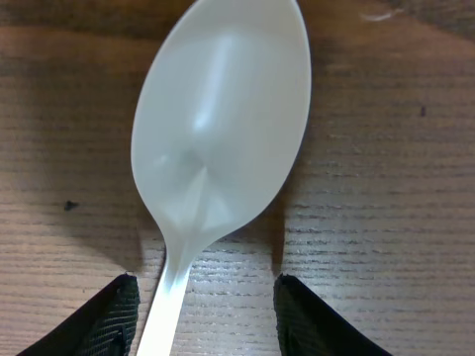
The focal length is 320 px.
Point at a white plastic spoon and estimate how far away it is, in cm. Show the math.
Location: (221, 120)
Opposite edges: (135, 178), (285, 178)
Size in pixels = 285 − 135 = 150 px
Actual size ≈ 4.1 cm
Distance = focal length × actual size ÷ size in pixels = 320 × 4.1 ÷ 150 = 8.7 cm
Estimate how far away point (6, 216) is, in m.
0.099
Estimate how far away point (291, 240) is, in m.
0.097
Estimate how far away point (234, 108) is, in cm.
8.0
